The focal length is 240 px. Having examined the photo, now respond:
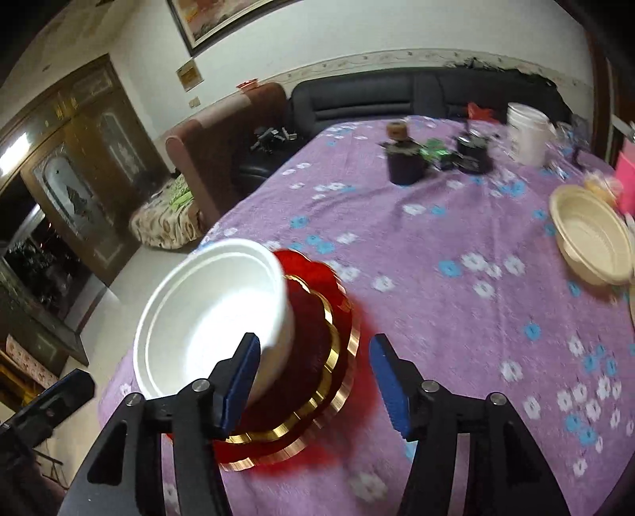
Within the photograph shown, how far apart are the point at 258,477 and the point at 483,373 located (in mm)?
199

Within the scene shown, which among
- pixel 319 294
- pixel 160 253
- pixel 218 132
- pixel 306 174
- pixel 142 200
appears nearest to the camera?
pixel 319 294

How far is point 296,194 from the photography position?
0.385 metres

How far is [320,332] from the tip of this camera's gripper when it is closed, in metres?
0.064

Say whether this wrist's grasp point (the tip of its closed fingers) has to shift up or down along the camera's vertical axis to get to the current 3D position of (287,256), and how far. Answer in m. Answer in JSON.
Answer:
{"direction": "up", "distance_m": 0.053}

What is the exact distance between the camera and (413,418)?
0.212ft

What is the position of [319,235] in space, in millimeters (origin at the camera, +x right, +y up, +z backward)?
(8, 49, -306)

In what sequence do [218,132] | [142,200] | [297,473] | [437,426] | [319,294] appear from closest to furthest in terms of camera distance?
[437,426] → [297,473] → [319,294] → [218,132] → [142,200]

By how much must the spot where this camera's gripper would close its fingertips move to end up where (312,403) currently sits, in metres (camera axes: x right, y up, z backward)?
(-0.002, -0.052, -0.021)

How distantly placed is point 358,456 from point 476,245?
0.238 m

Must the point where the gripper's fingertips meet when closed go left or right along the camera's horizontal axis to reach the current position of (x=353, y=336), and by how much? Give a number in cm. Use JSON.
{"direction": "right", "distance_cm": 2.6}

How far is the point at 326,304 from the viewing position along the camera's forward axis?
0.660 ft

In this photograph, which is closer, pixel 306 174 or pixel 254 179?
pixel 306 174

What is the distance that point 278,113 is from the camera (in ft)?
4.753

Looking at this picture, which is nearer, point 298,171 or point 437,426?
point 437,426

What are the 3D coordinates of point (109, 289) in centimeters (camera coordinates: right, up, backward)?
(-235.1, -18.4, -207.8)

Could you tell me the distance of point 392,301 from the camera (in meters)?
0.220

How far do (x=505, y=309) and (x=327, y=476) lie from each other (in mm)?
208

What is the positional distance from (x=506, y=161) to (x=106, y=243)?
3306 millimetres

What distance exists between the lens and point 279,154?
1256 mm

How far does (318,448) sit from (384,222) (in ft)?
0.827

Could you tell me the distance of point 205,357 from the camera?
0.183 metres

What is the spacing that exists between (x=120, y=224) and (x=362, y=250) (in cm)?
310.8

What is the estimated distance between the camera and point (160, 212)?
170.4 cm

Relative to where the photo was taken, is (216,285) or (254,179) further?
(254,179)

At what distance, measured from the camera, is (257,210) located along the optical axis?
378 millimetres

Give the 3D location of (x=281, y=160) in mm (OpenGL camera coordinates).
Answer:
(-178, 620, -1230)
